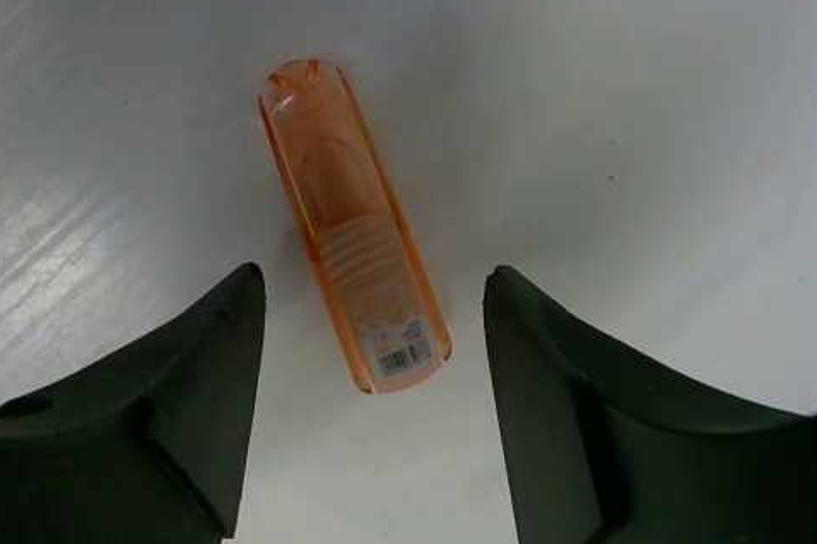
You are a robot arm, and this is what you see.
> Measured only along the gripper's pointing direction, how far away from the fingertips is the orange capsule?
Approx. 1.1 cm
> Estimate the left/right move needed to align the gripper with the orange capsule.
Left by 0.6 cm
